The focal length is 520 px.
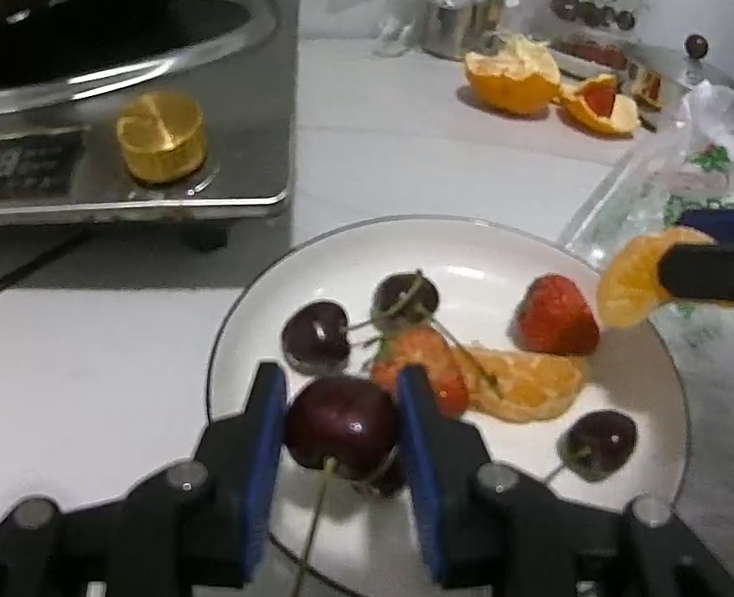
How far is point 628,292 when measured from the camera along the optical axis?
15.3 cm

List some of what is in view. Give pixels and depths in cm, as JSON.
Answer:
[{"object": "white plate", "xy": [658, 382], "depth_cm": 18.7}, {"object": "induction cooker", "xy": [66, 157], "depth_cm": 20.7}, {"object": "orange wedge", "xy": [524, 382], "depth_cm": 18.3}, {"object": "dark cherry", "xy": [341, 428], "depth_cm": 11.1}, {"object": "tabletop", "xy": [49, 382], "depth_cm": 19.9}]

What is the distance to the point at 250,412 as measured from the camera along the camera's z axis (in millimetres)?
101

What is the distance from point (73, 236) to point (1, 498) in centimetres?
17.1

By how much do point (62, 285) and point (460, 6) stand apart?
0.491 metres

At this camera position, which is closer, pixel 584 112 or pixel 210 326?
pixel 210 326

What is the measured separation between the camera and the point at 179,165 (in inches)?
7.68

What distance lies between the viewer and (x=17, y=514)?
63mm

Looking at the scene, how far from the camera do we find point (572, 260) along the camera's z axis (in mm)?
232

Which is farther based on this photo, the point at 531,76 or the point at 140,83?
the point at 531,76

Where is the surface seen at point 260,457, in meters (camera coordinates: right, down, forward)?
(-0.019, 0.029, 0.089)

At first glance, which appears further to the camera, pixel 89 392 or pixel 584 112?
pixel 584 112

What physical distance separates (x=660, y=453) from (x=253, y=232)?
0.239 metres

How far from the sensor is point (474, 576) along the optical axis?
7.0 cm

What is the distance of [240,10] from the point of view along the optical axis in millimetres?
361

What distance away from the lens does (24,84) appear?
23.0cm

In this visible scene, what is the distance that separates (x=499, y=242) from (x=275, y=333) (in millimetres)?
117

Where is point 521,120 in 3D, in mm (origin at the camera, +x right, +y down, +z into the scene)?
(146, -162, 440)
